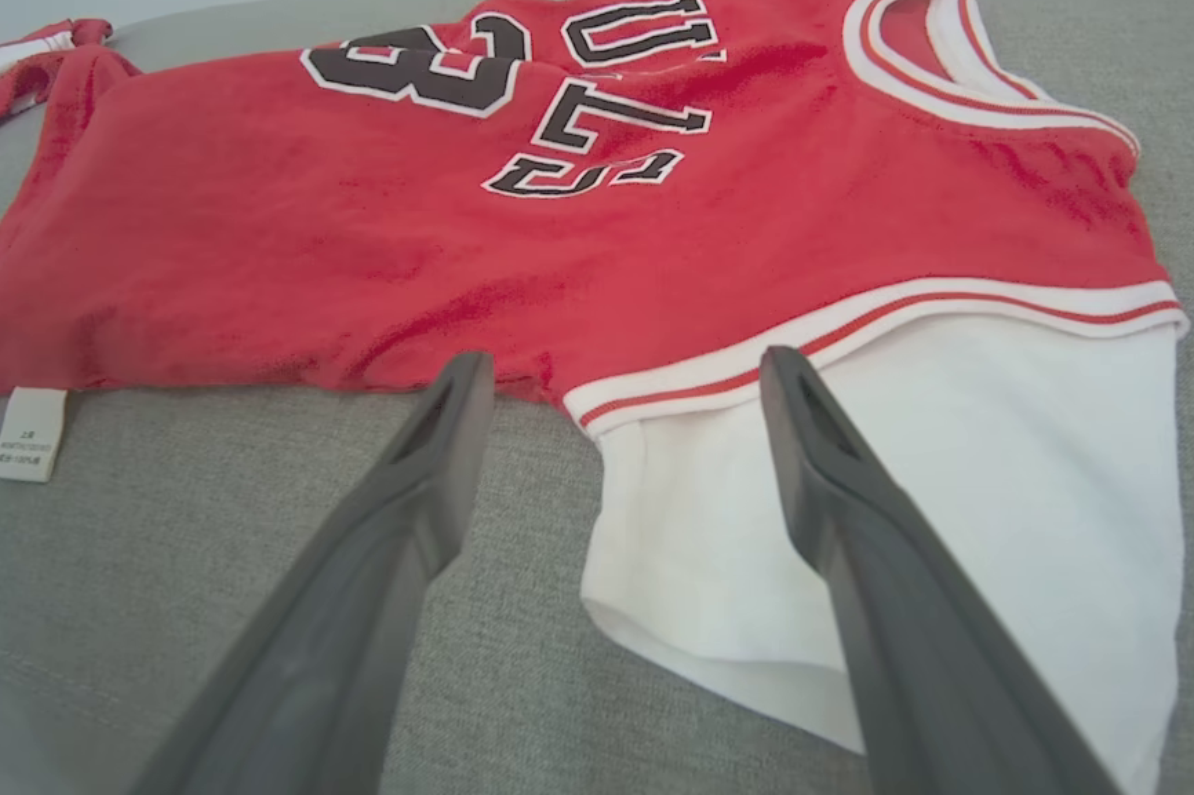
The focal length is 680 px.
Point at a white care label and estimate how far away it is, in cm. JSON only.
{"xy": [29, 433], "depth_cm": 23.1}
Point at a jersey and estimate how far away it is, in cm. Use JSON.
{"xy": [455, 218], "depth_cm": 24.0}
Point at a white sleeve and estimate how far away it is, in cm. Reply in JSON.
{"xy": [938, 492], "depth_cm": 15.9}
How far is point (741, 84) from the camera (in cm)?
27.6
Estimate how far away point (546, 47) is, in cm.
28.1
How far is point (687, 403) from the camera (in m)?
0.182
